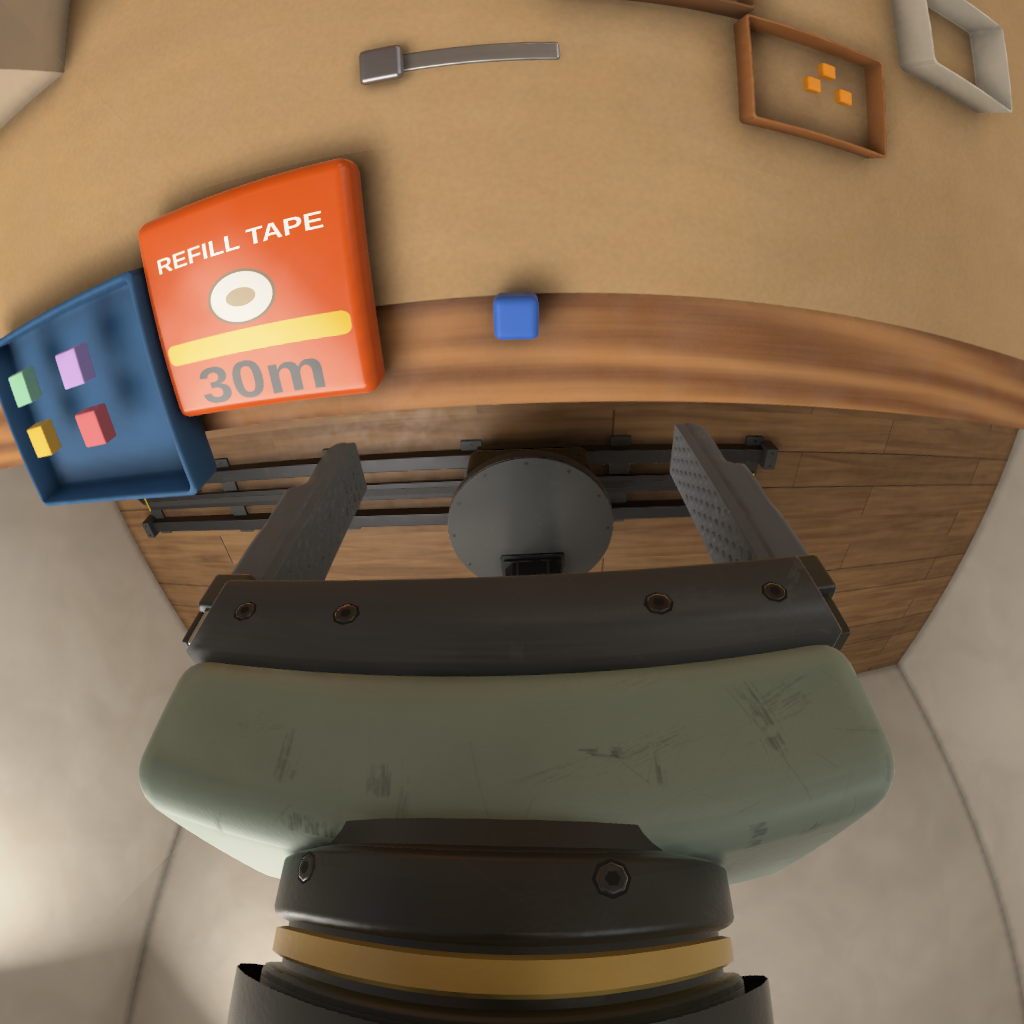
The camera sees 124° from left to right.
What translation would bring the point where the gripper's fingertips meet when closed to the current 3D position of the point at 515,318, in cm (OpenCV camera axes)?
(0.2, -12.8, 17.7)

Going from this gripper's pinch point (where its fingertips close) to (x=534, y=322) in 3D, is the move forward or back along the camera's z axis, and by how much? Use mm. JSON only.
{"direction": "forward", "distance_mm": 179}

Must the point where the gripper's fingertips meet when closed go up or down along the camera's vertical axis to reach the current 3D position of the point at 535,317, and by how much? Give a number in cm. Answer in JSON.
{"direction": "up", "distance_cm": 12.9}

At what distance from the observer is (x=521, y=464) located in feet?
3.495

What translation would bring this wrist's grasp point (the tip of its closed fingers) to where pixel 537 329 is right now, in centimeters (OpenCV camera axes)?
(1.9, -12.1, 18.4)

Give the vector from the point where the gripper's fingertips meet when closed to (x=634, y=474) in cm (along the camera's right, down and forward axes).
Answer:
(35.1, -8.8, 116.3)

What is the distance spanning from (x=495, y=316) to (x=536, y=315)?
0.031 metres

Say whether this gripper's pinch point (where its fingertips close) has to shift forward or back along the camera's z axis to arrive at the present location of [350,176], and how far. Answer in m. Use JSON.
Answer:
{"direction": "forward", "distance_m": 0.114}

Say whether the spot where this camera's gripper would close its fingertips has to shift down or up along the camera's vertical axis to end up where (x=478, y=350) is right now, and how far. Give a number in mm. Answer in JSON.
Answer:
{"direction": "up", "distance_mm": 119}

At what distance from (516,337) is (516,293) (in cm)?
3.8

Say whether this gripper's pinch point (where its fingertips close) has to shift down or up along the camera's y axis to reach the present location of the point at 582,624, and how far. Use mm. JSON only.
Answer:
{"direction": "down", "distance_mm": 36}

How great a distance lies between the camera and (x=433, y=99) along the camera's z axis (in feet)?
0.860

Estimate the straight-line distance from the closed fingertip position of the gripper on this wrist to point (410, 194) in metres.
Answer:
0.284

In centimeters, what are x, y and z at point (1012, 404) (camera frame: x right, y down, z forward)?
(68.1, -14.6, 37.0)

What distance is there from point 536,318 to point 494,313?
0.032 meters

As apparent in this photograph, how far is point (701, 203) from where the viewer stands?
0.998 ft

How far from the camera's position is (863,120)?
23.2 centimetres

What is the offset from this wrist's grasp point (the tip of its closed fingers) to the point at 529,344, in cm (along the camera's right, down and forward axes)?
(1.4, -12.3, 22.3)

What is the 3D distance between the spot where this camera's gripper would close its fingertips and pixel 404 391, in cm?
28.1

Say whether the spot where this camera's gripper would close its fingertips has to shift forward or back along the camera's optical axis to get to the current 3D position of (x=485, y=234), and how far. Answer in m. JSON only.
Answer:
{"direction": "forward", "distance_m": 0.166}
